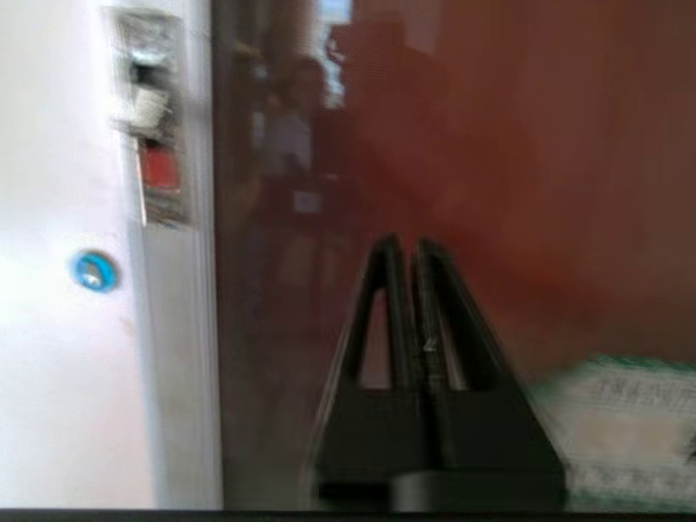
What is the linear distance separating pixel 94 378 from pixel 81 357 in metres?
0.034

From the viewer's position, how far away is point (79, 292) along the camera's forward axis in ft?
1.908

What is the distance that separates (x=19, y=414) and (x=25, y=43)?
1.639ft

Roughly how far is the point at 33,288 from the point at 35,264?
0.111ft

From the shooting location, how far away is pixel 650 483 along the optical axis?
266 mm

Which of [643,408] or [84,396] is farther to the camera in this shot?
[84,396]

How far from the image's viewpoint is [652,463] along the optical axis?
26.1 centimetres

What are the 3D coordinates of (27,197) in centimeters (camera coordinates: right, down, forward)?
(-35.9, -7.1, 53.8)

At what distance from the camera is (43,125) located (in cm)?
50.2

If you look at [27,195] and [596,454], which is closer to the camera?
[596,454]

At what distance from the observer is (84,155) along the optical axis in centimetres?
50.9

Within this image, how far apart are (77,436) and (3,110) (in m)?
0.446

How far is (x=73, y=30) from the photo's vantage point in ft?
1.501

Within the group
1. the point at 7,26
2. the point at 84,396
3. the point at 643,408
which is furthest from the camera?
the point at 84,396

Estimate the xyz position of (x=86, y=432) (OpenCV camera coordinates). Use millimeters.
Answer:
(-370, 243, 677)

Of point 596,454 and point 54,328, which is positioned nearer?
point 596,454

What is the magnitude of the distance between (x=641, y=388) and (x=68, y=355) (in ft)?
2.127

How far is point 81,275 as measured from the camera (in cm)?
56.3

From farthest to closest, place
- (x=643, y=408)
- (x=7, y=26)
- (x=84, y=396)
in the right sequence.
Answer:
(x=84, y=396)
(x=7, y=26)
(x=643, y=408)

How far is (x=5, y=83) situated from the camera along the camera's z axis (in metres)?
0.489

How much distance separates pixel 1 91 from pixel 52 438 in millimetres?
479

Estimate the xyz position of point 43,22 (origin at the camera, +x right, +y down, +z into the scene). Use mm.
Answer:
(-290, -228, 458)

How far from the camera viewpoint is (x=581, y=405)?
0.250 metres
